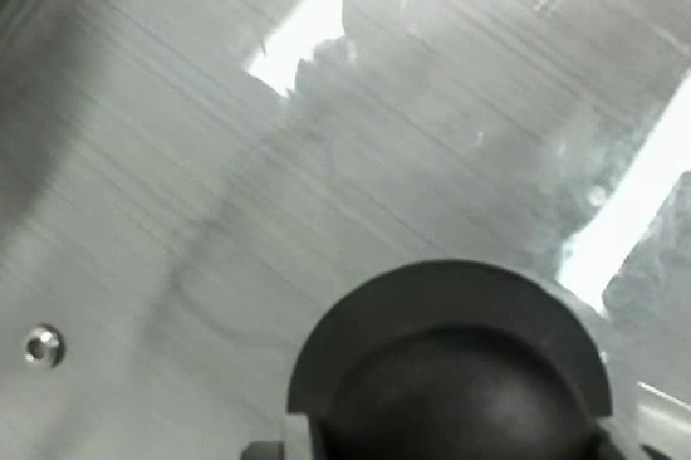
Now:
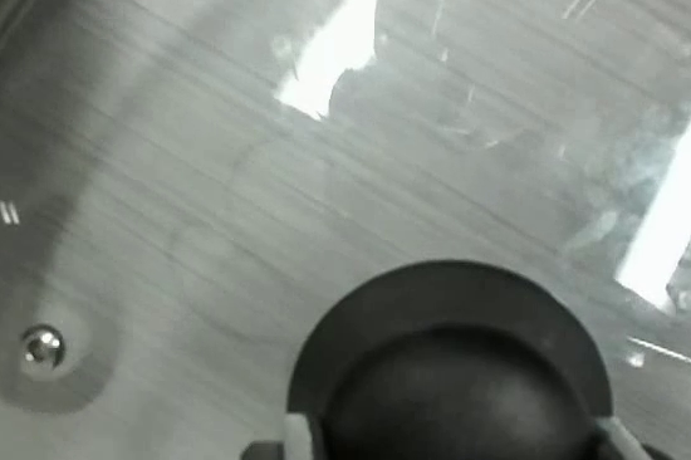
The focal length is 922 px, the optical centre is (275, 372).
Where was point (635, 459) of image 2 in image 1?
on the gripper
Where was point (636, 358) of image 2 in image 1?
hidden
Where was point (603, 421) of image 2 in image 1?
on the gripper
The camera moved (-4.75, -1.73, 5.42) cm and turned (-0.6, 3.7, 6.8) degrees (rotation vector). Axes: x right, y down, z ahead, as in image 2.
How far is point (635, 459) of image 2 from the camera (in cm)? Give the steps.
Same point in image 1: it moves with the camera, so can't triangulate
Depth by eye ≈ 14.9 cm
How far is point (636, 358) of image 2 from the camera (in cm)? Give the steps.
Same point in image 1: hidden, so can't triangulate
Depth by eye ≈ 23.7 cm
